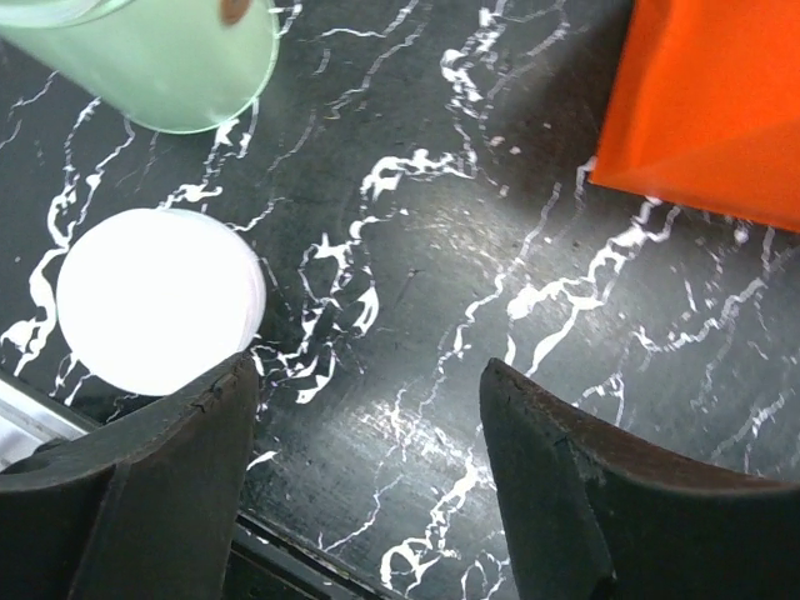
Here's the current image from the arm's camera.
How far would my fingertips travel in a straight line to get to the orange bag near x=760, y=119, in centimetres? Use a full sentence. Measured at the fingertips, my distance to the orange bag is 15.1 centimeters.
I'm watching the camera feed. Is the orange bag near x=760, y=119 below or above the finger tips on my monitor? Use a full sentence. In the camera image, the orange bag near x=760, y=119 is above the finger tips.
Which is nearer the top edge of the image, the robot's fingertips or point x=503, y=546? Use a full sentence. The robot's fingertips are closer to the top edge than point x=503, y=546.
